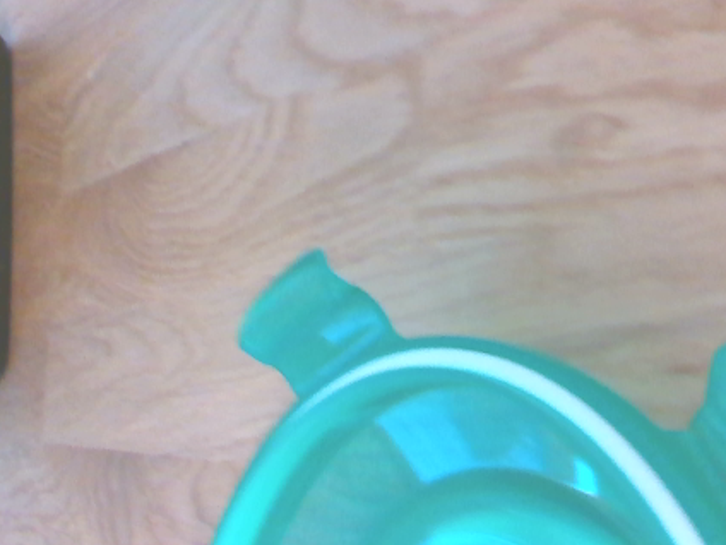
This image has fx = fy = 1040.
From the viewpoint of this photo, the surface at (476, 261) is 8.2 inches away.
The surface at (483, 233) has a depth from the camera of 8.2 inches.
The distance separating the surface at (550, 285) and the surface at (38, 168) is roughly 12.1 inches.
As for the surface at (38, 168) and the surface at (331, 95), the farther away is the surface at (38, 168).
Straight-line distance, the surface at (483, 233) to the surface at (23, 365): 11.6 inches.
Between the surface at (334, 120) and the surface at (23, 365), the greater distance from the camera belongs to the surface at (23, 365).
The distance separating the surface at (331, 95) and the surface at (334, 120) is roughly 0.3 inches.
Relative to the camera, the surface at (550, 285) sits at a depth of 7.5 inches.
